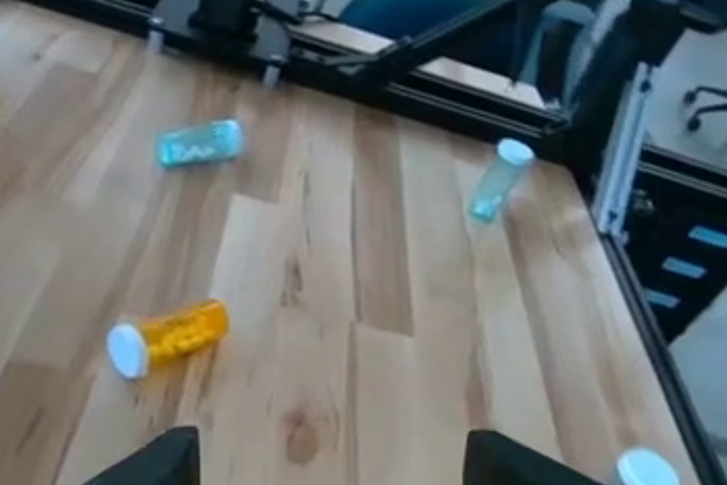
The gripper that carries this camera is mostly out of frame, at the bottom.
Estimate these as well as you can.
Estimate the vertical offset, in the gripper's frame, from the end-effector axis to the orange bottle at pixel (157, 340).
down by 2.4 inches
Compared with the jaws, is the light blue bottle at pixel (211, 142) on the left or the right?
left
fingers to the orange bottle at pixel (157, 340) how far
9.9 inches
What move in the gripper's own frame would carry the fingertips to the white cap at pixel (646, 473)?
right by 6.3 inches / down by 4.3 inches / forward by 7.0 inches
